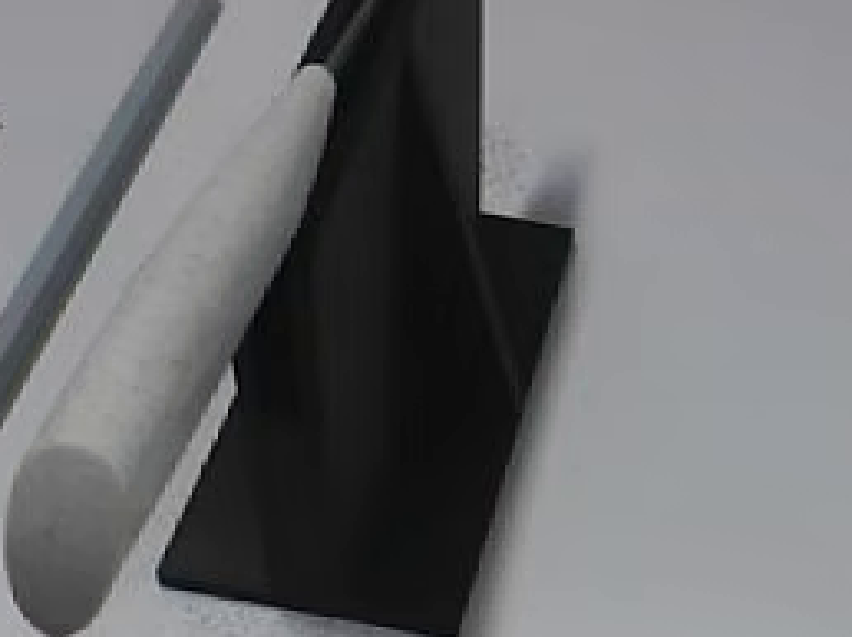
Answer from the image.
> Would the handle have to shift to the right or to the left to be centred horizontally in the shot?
Right
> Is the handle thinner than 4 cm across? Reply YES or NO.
YES
